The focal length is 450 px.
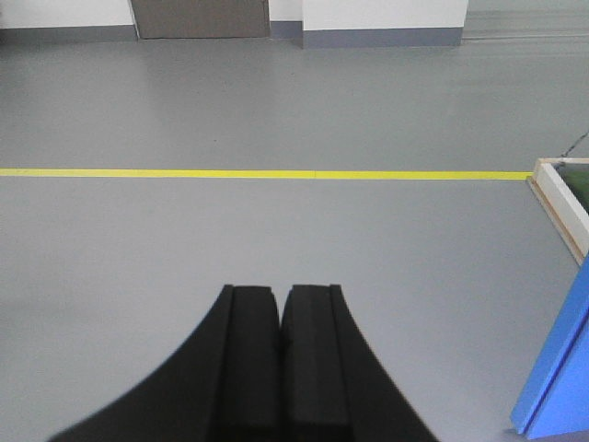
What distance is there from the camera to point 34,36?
3.319 m

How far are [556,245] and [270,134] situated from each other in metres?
1.168

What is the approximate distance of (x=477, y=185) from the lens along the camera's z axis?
63.90 inches

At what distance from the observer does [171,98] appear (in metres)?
2.399

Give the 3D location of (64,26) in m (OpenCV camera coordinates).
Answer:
(-1.541, -1.235, 3.252)

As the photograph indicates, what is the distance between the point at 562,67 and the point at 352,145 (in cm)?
137.8

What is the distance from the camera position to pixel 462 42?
2797mm

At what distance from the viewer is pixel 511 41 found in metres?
2.761

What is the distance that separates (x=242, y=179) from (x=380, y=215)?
55.1 cm

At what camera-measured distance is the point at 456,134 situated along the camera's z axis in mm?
1920

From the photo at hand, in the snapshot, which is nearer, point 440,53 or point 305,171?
point 305,171

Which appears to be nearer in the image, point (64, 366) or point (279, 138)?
point (64, 366)

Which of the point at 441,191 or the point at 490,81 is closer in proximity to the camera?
the point at 441,191

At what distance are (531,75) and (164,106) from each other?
1.891 metres

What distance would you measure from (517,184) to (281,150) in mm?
897

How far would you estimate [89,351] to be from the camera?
45.66 inches

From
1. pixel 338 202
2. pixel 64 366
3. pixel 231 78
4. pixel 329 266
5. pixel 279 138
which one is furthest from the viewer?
pixel 231 78

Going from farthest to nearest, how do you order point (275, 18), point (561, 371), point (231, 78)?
point (275, 18) > point (231, 78) > point (561, 371)

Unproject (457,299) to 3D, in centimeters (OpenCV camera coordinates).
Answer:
(46.7, 26.4, 122.2)

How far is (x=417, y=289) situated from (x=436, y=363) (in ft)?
0.751

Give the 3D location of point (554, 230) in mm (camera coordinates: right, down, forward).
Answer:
(838, 93, 1417)

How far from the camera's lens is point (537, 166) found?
159.0 cm

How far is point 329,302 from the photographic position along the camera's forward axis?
0.154 m
